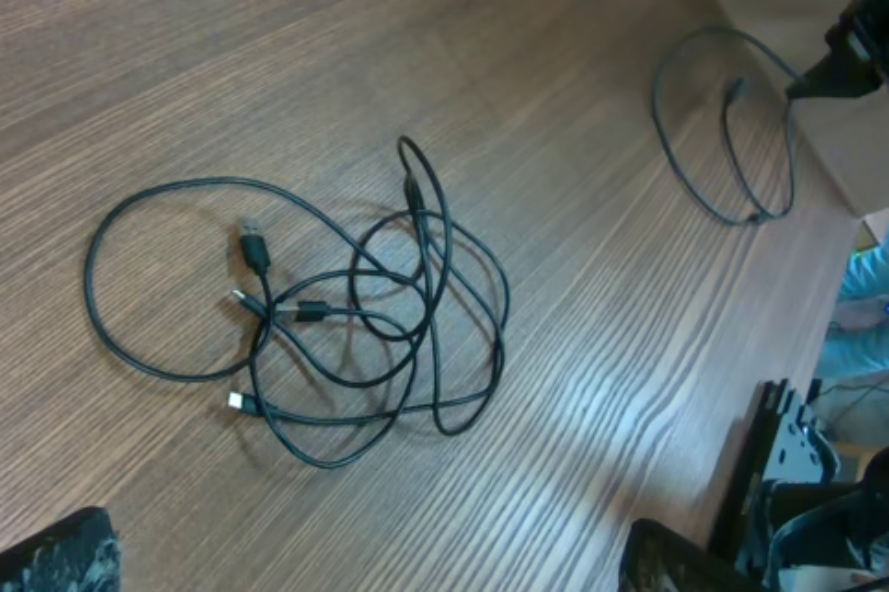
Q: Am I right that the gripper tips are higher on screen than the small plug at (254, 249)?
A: No.
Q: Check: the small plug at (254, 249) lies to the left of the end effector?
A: Yes
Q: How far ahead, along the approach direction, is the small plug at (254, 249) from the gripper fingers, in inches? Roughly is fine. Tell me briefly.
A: To be level with the small plug at (254, 249), the gripper must still advance 10 in.
